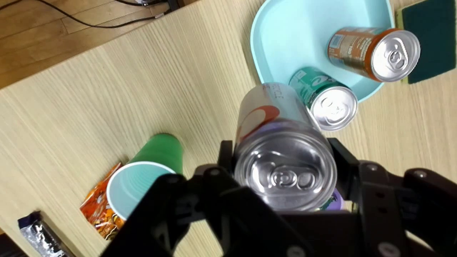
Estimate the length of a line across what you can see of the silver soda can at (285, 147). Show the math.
Actual span ≈ 5.0 cm
Edges: (235, 147), (330, 147)
Span in the image = 330 − 235 = 95 px
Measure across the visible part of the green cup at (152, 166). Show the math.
Actual span ≈ 12.5 cm
Edges: (108, 203), (180, 144)
Span in the image = √((180 − 108)² + (203 − 144)²) = 93 px
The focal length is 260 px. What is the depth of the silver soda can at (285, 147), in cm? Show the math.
Distance from the camera = focal length × actual span ÷ span in the image = 260 × 5.0 ÷ 95 = 13.7 cm
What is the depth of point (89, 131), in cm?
39.6
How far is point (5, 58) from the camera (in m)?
1.02
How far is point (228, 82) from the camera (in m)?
0.39
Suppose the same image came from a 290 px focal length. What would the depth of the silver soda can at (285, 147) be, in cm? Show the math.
Distance from the camera = focal length × actual span ÷ span in the image = 290 × 5.0 ÷ 95 = 15.3 cm
